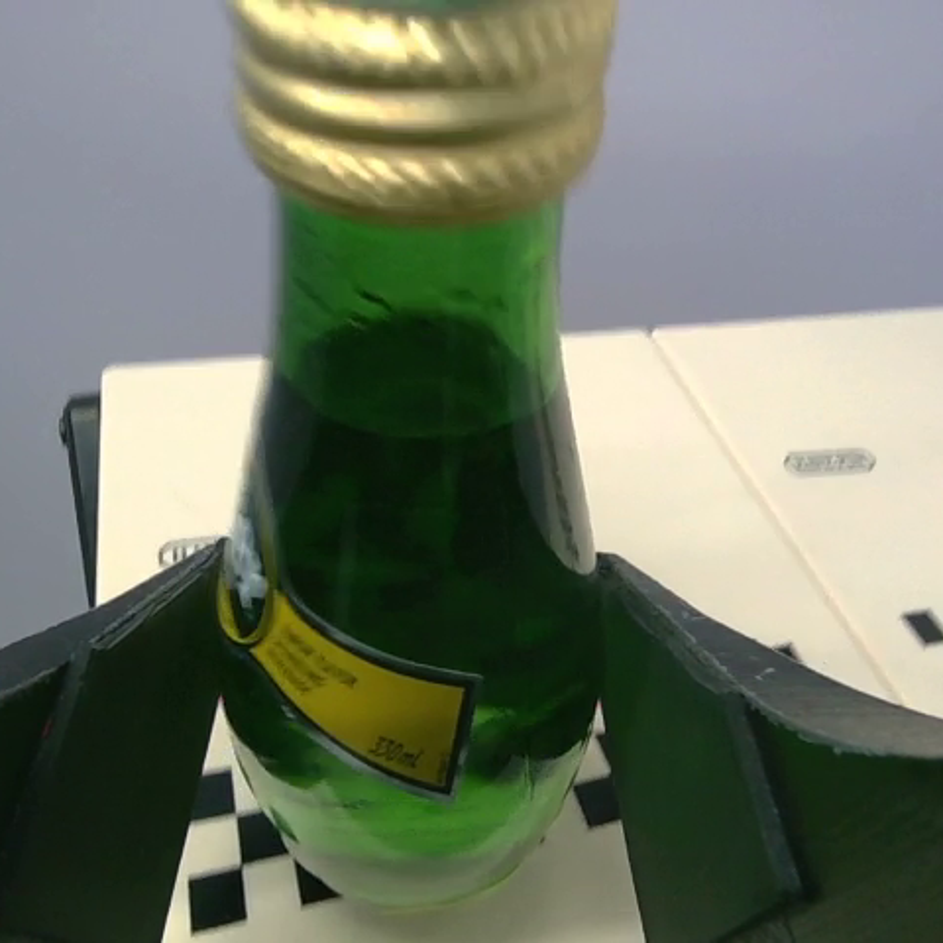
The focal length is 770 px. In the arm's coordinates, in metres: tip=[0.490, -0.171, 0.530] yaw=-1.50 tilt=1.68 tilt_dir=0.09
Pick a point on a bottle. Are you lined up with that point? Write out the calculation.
Bottle: at (409, 598)
Spot straight below the gripper: (380, 755)
Gap right in the image ≈ -0.003 m
Gap up in the image ≈ -0.033 m (measured parallel to the ground, though from here the point appears above the landing spot)
Image right, in the arm's axes = (cos(yaw), sin(yaw)) = (cos(-1.50), sin(-1.50)) = (0.071, -0.997)
Image up, in the arm's axes = (-sin(yaw), cos(yaw)) = (0.997, 0.071)
Move = gap right × image right + gap up × image up = -0.003 × (0.071, -0.997) + (-0.033) × (0.997, 0.071) = (-0.033, 0.001) m
Goal = tip + move = (0.490, -0.171) + (-0.033, 0.001) = (0.457, -0.170) m
Length of the move = √((-0.033)² + 0.001²) = 0.033 m
Lined up (within 0.02 m)? 0.033 ≥ 0.02, so no
